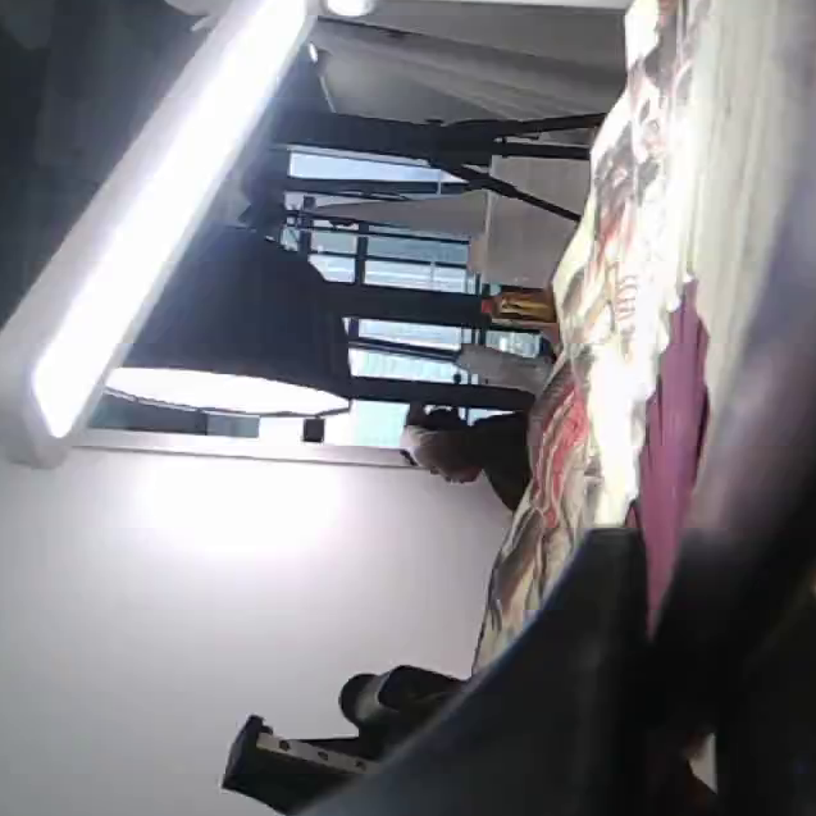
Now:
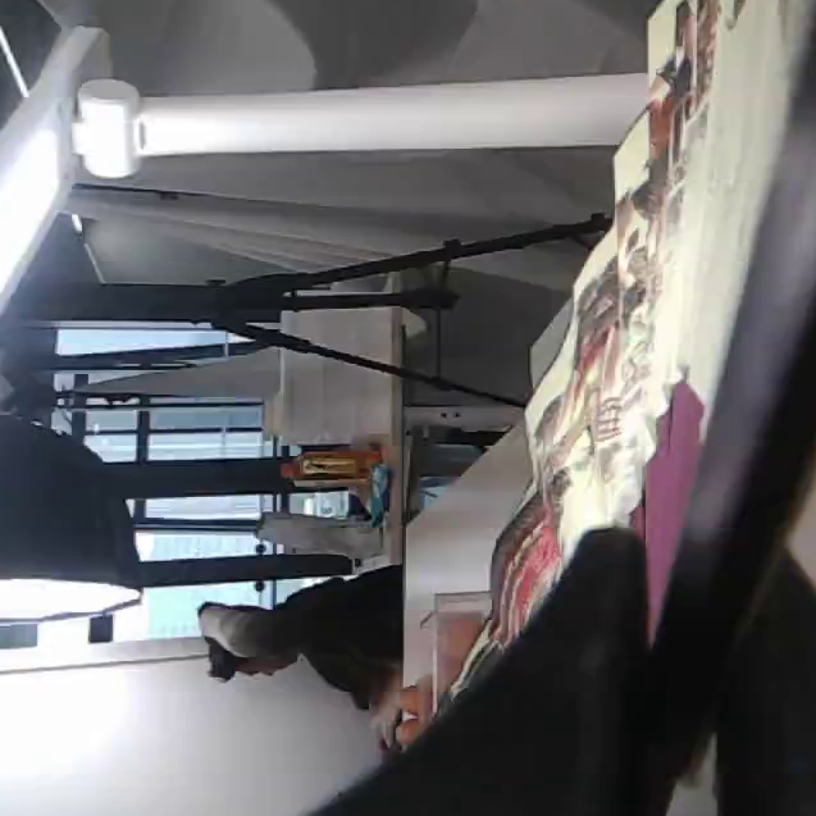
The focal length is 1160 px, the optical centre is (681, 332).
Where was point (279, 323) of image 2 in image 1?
[489, 167]
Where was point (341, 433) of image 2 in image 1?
[537, 278]
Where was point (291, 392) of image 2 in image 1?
[494, 234]
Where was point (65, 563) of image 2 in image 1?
[287, 368]
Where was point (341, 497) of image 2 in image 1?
[532, 339]
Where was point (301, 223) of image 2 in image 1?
[516, 70]
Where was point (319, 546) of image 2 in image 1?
[509, 381]
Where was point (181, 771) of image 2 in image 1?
[374, 566]
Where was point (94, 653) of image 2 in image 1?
[306, 451]
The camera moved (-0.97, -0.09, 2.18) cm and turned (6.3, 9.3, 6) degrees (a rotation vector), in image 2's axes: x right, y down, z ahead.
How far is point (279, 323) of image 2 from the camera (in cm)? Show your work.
Same point in image 1: (489, 167)
Lens distortion: small
Without the rotation = (489, 167) rotated by (-6.3, -9.3, -6) degrees = (281, 323)
Shift in x = 281 - 279 = 2 px, too small to triangulate
Depth ~ 290.9 cm
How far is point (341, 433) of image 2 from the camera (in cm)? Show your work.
Same point in image 1: (537, 278)
Lens distortion: small
Without the rotation = (537, 278) rotated by (-6.3, -9.3, -6) degrees = (342, 432)
Shift in x = 342 - 341 = 1 px, too small to triangulate
Depth ~ 311.9 cm
